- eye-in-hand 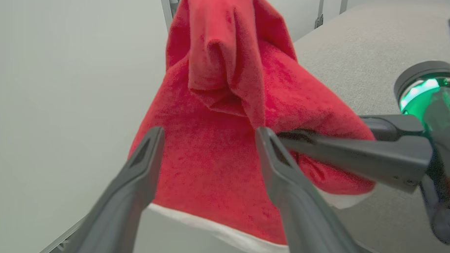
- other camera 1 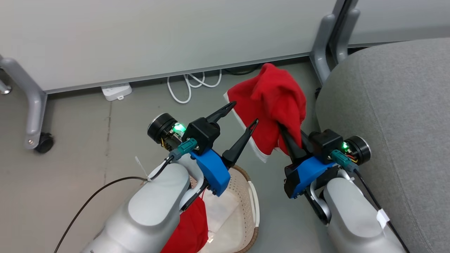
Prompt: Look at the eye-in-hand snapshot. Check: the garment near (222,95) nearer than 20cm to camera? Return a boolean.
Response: true

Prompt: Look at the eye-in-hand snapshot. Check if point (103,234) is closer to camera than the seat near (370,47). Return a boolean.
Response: true

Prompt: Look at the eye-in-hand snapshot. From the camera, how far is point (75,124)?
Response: 50.5cm

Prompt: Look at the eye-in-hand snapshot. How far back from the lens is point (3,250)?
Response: 46.2cm

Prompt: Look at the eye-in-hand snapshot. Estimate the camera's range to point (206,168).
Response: 15.8cm

